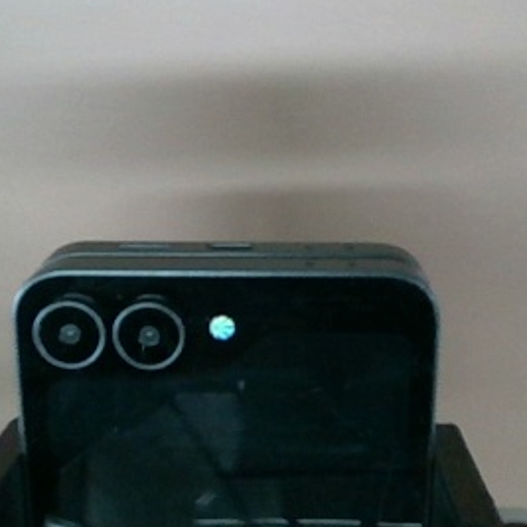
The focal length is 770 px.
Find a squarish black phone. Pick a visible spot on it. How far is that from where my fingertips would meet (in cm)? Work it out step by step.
Where the fingertips would meet: pixel (234, 449), depth ≈ 16.4 cm
Squarish black phone: pixel (229, 397), depth ≈ 12.9 cm
Ahead = object depth - fingertip depth = 12.9 - 16.4 = -3.5 cm
Right of the fingertips ≈ 0.1 cm
Down from the fingertips ≈ -2.2 cm
Total distance = √(ahead² + right² + down²) = √((-3.5)² + 0.1² + (-2.2)²) = 4.1 cm
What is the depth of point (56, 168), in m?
0.252
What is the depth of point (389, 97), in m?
0.252
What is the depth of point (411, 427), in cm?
13.1
